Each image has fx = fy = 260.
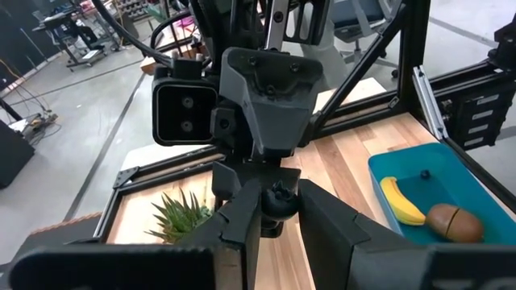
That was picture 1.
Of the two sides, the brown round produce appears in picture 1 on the right.
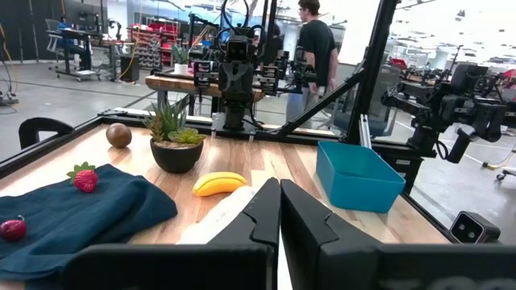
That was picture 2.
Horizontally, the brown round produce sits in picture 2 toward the left.
